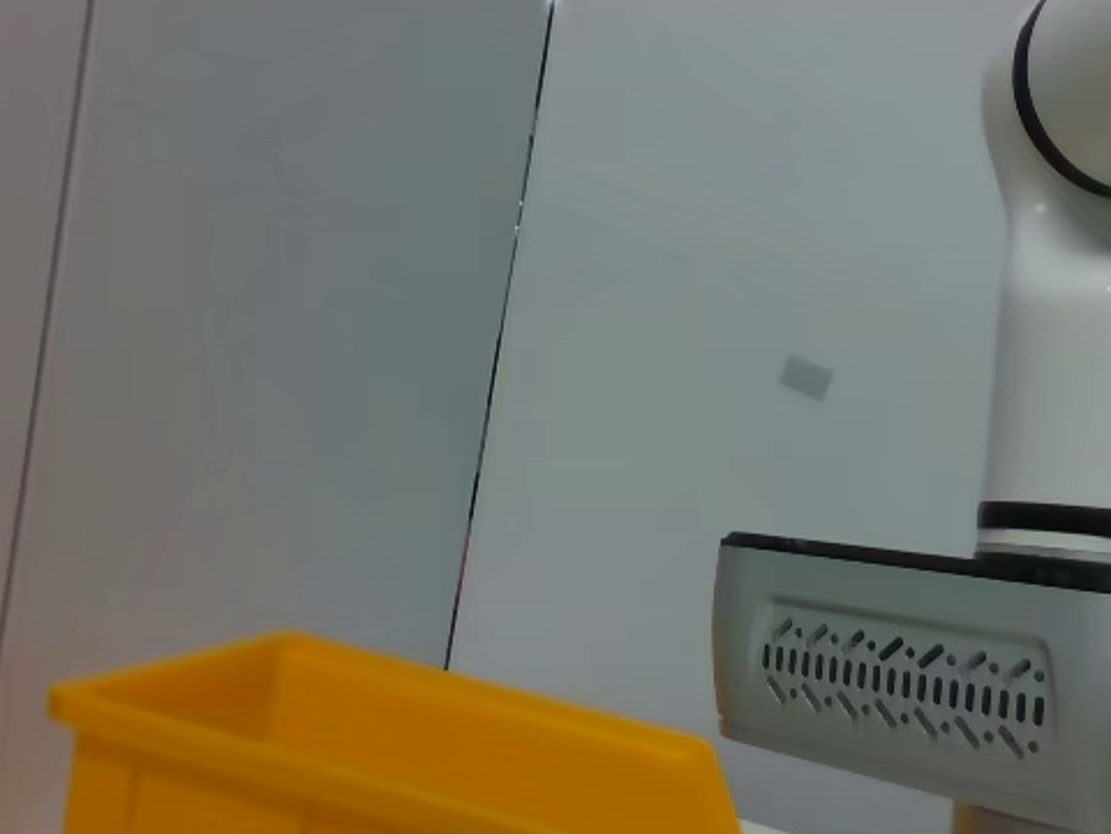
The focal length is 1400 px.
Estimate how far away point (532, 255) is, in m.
0.924
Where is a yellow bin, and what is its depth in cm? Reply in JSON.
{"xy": [245, 772], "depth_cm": 42.1}
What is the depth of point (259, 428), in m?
0.683
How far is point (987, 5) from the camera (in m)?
0.870
